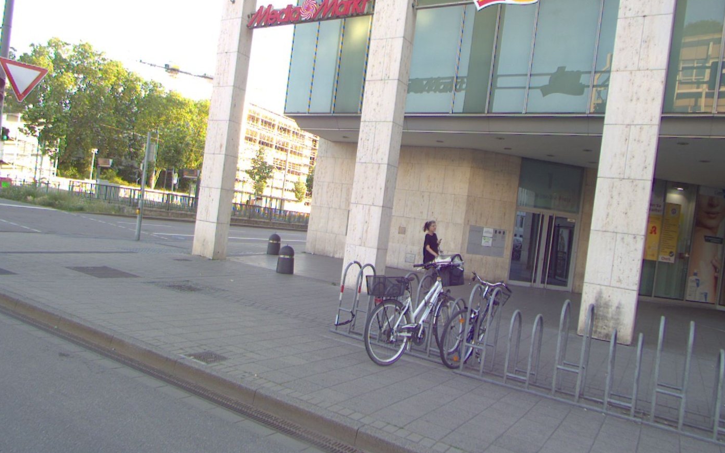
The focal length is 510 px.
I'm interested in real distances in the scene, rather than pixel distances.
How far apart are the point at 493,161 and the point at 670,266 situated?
9616mm

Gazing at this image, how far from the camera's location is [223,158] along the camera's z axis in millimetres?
13987

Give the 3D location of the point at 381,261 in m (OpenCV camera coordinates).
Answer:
(0.43, 0.75, 11.55)

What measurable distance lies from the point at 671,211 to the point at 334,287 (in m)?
13.2

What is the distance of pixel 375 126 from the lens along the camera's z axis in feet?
37.8

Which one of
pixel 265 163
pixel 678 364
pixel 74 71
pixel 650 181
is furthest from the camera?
pixel 74 71

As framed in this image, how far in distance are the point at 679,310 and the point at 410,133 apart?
32.5 feet

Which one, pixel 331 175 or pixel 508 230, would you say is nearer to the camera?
pixel 508 230

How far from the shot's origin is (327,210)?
63.0ft

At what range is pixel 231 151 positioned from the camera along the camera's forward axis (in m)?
14.1

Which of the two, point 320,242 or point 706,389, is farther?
point 320,242

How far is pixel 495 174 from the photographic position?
1695 centimetres

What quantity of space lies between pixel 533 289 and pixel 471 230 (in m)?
2.78

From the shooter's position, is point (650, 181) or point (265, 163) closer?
point (650, 181)

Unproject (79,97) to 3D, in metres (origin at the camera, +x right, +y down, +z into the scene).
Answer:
(-39.95, -17.59, 71.60)

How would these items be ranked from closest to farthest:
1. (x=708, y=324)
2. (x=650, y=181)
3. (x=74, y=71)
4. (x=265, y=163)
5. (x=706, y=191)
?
(x=650, y=181), (x=708, y=324), (x=706, y=191), (x=265, y=163), (x=74, y=71)

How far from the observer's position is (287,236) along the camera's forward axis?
3338 cm

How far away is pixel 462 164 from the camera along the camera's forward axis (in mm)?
16949

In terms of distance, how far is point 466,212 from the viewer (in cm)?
1685

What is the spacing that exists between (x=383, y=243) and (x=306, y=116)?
6.95 m

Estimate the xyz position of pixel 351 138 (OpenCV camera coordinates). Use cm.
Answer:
(-40, -293, 1773)

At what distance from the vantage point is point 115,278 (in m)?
9.32

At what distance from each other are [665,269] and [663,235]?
357 cm
